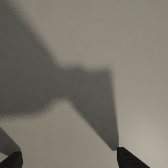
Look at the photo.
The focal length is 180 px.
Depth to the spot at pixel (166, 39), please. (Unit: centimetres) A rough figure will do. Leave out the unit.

11

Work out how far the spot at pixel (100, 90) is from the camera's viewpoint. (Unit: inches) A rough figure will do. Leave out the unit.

5

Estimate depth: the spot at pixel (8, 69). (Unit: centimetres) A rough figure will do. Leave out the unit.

11

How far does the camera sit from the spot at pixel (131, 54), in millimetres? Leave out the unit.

110

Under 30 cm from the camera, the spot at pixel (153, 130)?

yes

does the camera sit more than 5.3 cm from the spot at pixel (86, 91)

yes

